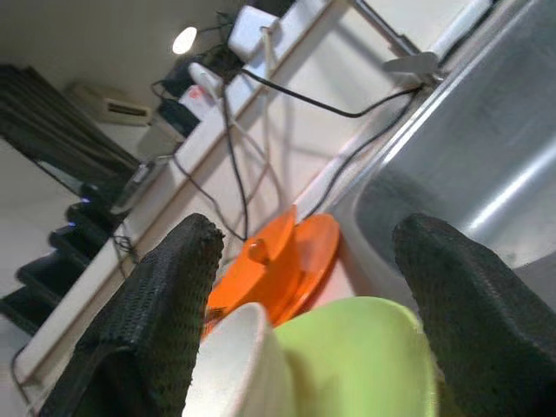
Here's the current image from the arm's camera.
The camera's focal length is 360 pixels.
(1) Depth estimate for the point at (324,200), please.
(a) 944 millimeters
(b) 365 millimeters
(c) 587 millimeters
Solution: (c) 587 millimeters
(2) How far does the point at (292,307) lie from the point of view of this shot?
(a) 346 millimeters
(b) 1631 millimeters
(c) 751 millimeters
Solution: (a) 346 millimeters
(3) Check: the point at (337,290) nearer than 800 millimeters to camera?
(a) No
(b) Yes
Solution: (b) Yes
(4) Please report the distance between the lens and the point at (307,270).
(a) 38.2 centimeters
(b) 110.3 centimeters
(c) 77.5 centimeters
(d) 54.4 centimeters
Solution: (a) 38.2 centimeters
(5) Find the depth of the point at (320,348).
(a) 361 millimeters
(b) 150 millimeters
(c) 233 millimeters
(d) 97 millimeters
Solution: (c) 233 millimeters
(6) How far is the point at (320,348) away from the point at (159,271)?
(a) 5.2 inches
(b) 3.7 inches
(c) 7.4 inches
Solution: (c) 7.4 inches
